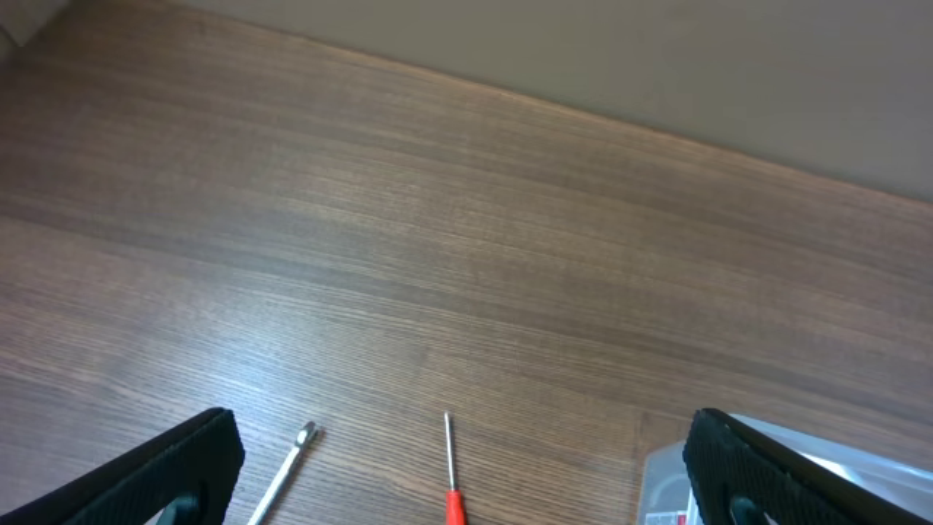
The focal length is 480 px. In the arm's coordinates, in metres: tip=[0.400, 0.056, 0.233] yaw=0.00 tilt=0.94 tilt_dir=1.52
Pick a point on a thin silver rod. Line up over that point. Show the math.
Thin silver rod: at (448, 425)
Spot straight below the gripper: (436, 488)
Offset right in the image ≈ 0.007 m
Offset up in the image ≈ 0.041 m
Image right, in the arm's axes = (cos(yaw), sin(yaw)) = (cos(0.00), sin(0.00)) = (1.000, 0.000)
Image up, in the arm's axes = (-sin(yaw), cos(yaw)) = (0.000, 1.000)
Move = offset right × image right + offset up × image up = 0.007 × (1.000, 0.000) + 0.041 × (0.000, 1.000) = (0.007, 0.041) m
New position = tip + move = (0.400, 0.056) + (0.007, 0.041) = (0.407, 0.097) m
Distance to move = √(0.007² + 0.041²) = 0.042 m
Lined up to begin with (within 0.02 m)? 0.042 ≥ 0.02, so no
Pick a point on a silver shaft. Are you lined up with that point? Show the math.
Silver shaft: at (309, 430)
Spot straight below the gripper: (436, 488)
Offset right in the image ≈ -0.087 m
Offset up in the image ≈ 0.034 m
Image right, in the arm's axes = (cos(yaw), sin(yaw)) = (cos(0.00), sin(0.00)) = (1.000, 0.000)
Image up, in the arm's axes = (-sin(yaw), cos(yaw)) = (0.000, 1.000)
Move = offset right × image right + offset up × image up = -0.087 × (1.000, 0.000) + 0.034 × (0.000, 1.000) = (-0.087, 0.034) m
New position = tip + move = (0.400, 0.056) + (-0.087, 0.034) = (0.313, 0.090) m
Distance to move = √((-0.087)² + 0.034²) = 0.093 m
Lined up (within 0.02 m)? 0.093 ≥ 0.02, so no
